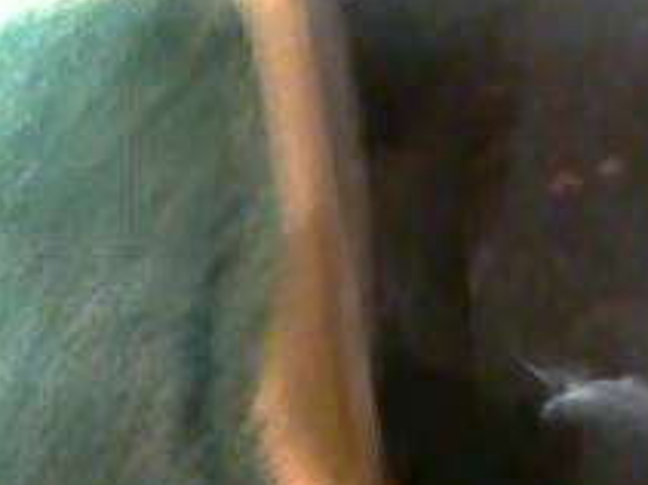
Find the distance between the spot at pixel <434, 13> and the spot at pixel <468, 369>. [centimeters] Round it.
3
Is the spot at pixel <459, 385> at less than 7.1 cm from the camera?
no
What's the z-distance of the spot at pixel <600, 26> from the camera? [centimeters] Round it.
9
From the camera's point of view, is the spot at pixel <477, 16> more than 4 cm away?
yes
